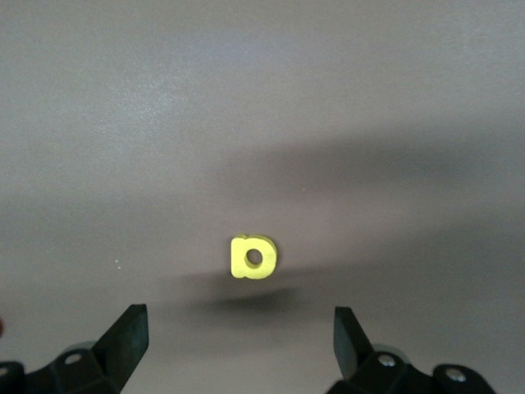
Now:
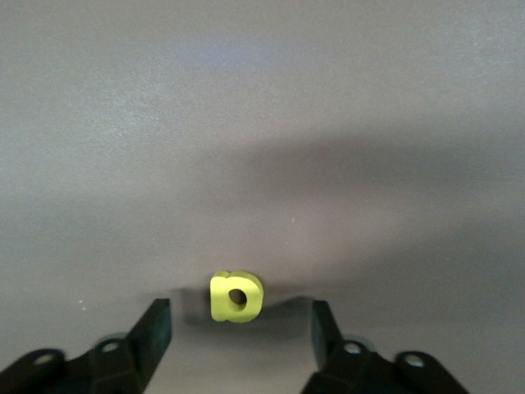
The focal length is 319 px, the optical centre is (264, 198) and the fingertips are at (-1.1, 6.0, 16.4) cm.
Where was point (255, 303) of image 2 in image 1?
[270, 262]
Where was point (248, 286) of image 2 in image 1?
[264, 247]
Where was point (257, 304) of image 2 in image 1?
[271, 263]
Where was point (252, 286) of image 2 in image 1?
[267, 247]
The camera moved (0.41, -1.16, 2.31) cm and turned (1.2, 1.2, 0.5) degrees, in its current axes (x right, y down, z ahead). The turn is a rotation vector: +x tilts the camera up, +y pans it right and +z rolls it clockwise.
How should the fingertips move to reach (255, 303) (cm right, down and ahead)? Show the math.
Same point in image 1: (270, 262)
Lens distortion: small
Corrected for the turn = (270, 262) rotated by (-1.2, -1.2, -0.5) degrees = (264, 269)
Parallax in y = 269 - 303 = -34 px
Pixels from centre = 269 - 198 = 71 px
Depth = (focal length · move down - pixels from centre · move ahead) / parallax = (319 · (-1.16) - 71 · 2.31) / (-34) = (-370.04 - 164.01) / (-34) = -534.05 / (-34) = 15.7 cm
Right of the camera = (x - centre x) · depth / focal length = (255 - 264) · 15.7 / 319 = -0.4 cm
Down from the camera = (y - centre y) · depth / focal length = (303 - 198) · 15.7 / 319 = 5.2 cm
From the fingertips = (right, down, depth) - fingertips = (-0.4, 5.2, 15.7) - (-1.1, 6.0, 16.4) = (0.7, -0.8, -0.7) cm
Between the fingers? yes
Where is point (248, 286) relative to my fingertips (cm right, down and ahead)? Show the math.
Same point in image 1: (264, 247)
Lens distortion: small
Corrected for the turn = (264, 247) rotated by (-1.2, -1.2, -0.5) degrees = (258, 254)
Parallax in y = 254 - 286 = -32 px
Pixels from centre = 254 - 198 = 56 px
Depth = (focal length · move down - pixels from centre · move ahead) / parallax = (319 · (-1.16) - 56 · 2.31) / (-32) = (-370.04 - 129.36) / (-32) = -499.4 / (-32) = 15.6 cm
Right of the camera = (x - centre x) · depth / focal length = (248 - 264) · 15.6 / 319 = -0.8 cm
Down from the camera = (y - centre y) · depth / focal length = (286 - 198) · 15.6 / 319 = 4.3 cm
From the fingertips = (right, down, depth) - fingertips = (-0.8, 4.3, 15.6) - (-1.1, 6.0, 16.4) = (0.3, -1.7, -0.8) cm
Between the fingers? maybe
